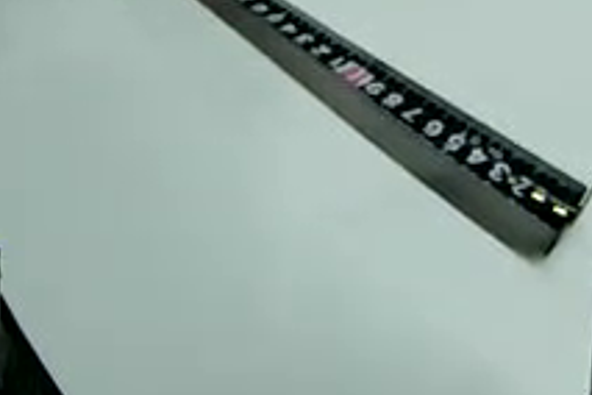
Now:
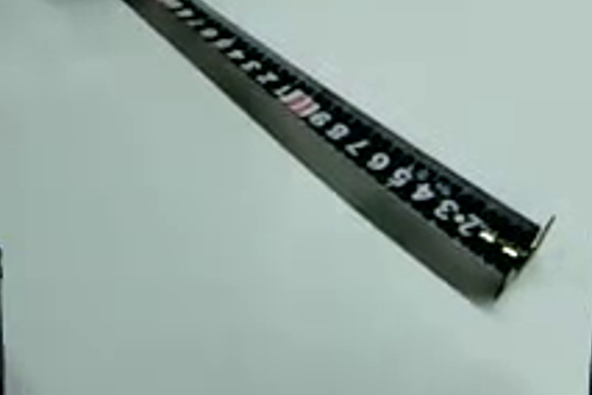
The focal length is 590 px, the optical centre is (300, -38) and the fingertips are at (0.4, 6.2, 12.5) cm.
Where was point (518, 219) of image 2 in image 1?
[567, 180]
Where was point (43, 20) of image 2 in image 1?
out of view
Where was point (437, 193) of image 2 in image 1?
[490, 157]
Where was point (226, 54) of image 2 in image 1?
[278, 28]
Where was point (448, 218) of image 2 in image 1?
[502, 179]
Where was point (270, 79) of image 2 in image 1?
[324, 51]
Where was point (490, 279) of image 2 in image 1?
[542, 236]
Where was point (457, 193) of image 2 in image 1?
[508, 156]
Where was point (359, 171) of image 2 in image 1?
[416, 136]
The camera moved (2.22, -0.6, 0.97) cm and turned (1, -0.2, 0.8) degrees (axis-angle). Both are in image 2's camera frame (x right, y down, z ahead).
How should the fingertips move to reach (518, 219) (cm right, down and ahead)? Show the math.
In image 1: (567, 180)
Lens distortion: too large to triangulate
Depth by eye ≈ 16.5 cm
Right of the camera ≈ 6.9 cm
Down from the camera ≈ 8.1 cm
From the fingertips = (right, down, depth) - fingertips = (6.9, 8.1, 16.5) - (0.4, 6.2, 12.5) = (6.5, 1.9, 4.0) cm
Between the fingers? no
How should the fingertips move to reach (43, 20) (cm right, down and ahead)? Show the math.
In image 1: out of view, so can't triangulate
Depth by eye ≈ 28.4 cm
Right of the camera ≈ -13.3 cm
Down from the camera ≈ 3.0 cm
From the fingertips = (right, down, depth) - fingertips = (-13.3, 3.0, 28.4) - (0.4, 6.2, 12.5) = (-13.7, -3.2, 15.9) cm
Between the fingers? no
